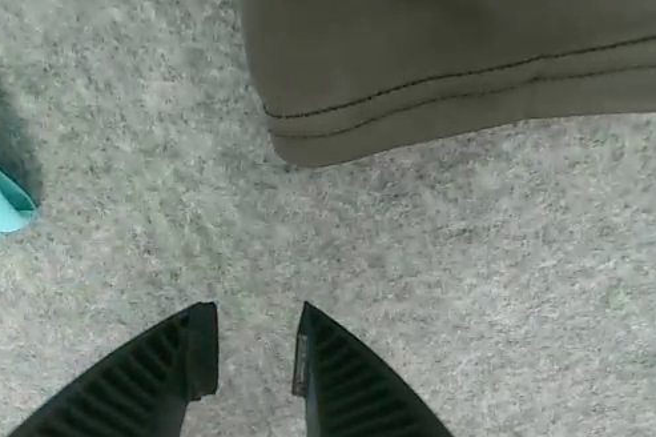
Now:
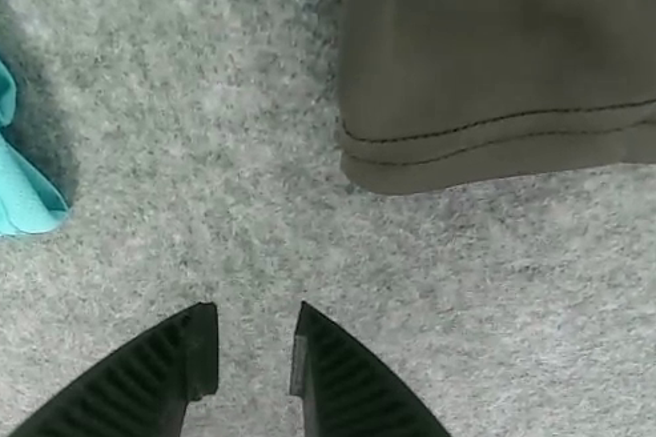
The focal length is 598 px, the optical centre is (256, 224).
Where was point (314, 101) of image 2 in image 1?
[243, 89]
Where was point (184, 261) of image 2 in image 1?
[147, 250]
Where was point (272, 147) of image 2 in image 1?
[211, 135]
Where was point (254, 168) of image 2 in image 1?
[198, 156]
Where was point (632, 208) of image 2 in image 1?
[552, 164]
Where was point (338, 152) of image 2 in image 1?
[269, 134]
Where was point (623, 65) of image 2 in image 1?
[501, 28]
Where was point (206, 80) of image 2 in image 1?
[144, 79]
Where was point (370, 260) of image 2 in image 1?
[316, 235]
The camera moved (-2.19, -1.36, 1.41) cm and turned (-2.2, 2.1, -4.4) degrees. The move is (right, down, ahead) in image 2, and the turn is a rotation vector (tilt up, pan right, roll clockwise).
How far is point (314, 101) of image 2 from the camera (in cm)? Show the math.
In image 1: (243, 89)
Lens distortion: small
Without the rotation = (243, 89) rotated by (2.2, -2.1, 4.4) degrees = (232, 63)
Parallax in x = 232 − 314 = -82 px
Pixels from centre = 232 − 256 = -24 px
Depth = (focal length × move right − pixels from centre × move ahead) / parallax = (598 × (-2.19) − (-24) × 1.41) / (-82) = (-1309.62 − (-33.84)) / (-82) = -1275.78 / (-82) = 15.6 cm
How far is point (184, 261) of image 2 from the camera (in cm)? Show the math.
In image 1: (147, 250)
Lens distortion: small
Without the rotation = (147, 250) rotated by (2.2, -2.1, 4.4) degrees = (123, 218)
Parallax in x = 123 − 184 = -61 px
Pixels from centre = 123 − 256 = -133 px
Depth = (focal length × move right − pixels from centre × move ahead) / parallax = (598 × (-2.19) − (-133) × 1.41) / (-61) = (-1309.62 − (-187.53)) / (-61) = -1122.09 / (-61) = 18.4 cm
